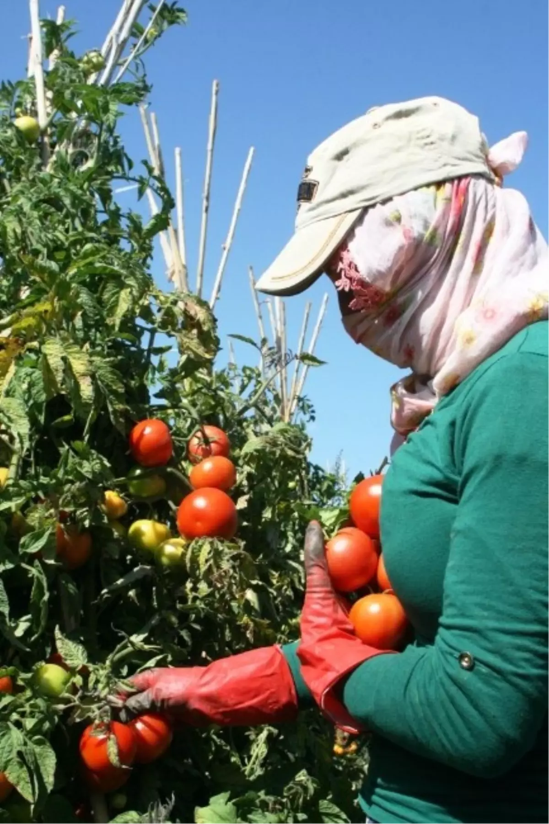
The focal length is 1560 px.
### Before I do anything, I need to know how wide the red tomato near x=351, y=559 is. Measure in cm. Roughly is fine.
8 centimeters

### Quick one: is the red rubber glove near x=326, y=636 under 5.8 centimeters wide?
no

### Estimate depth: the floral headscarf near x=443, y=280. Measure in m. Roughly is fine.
1.80 meters

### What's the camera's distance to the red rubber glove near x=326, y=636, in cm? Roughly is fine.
188 centimeters

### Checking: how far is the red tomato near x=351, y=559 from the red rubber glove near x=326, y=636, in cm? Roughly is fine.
15 centimeters

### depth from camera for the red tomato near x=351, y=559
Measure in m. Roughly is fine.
2.00 meters

